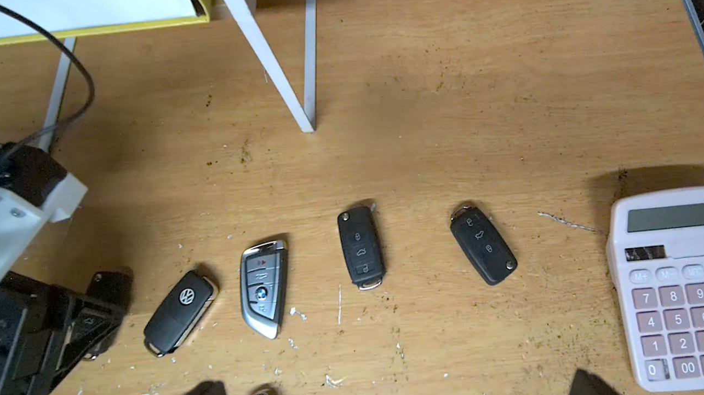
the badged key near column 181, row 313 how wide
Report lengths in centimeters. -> approximately 3.5 centimeters
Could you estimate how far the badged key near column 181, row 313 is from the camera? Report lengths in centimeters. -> approximately 31.6 centimeters
